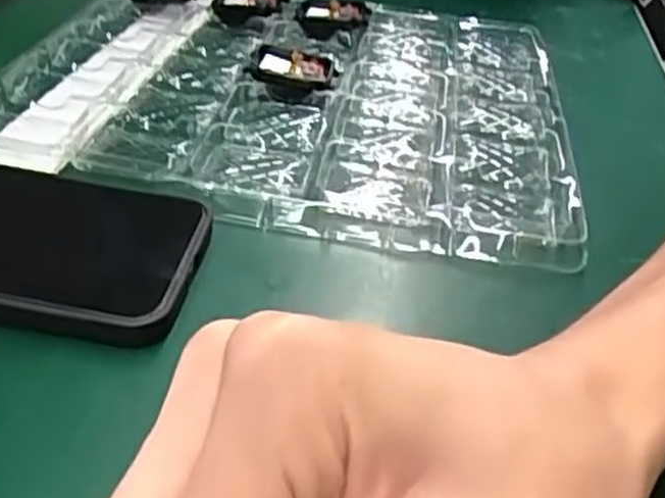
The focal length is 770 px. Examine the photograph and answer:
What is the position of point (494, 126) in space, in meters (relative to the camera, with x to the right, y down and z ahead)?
(0.085, -0.064, 0.407)

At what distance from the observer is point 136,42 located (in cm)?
45.3

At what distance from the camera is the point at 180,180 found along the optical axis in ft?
1.054

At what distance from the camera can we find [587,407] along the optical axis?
0.552 ft

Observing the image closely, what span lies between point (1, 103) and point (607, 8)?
463 mm

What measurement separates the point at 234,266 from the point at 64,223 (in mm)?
64

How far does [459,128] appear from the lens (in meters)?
0.400

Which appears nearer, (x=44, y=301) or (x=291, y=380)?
(x=291, y=380)

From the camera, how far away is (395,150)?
0.368m

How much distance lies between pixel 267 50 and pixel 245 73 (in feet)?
0.082

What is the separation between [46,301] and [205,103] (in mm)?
181

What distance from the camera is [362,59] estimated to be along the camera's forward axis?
450 millimetres

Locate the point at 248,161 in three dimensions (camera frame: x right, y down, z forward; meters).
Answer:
(-0.038, -0.040, 0.351)

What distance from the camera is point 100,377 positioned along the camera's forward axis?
0.238m

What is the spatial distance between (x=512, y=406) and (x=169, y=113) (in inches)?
10.84

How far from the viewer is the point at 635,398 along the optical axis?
180 millimetres

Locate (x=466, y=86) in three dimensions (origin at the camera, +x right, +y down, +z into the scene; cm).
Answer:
(7.7, -9.4, 44.6)

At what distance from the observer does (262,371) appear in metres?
0.134

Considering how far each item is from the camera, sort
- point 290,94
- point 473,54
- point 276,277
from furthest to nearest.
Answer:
point 473,54 > point 290,94 > point 276,277

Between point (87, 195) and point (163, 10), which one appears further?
point (163, 10)

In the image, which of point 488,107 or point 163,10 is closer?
point 488,107

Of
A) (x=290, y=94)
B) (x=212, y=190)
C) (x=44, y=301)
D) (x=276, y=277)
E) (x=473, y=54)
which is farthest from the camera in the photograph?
(x=473, y=54)

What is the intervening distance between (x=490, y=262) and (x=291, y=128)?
0.130 m
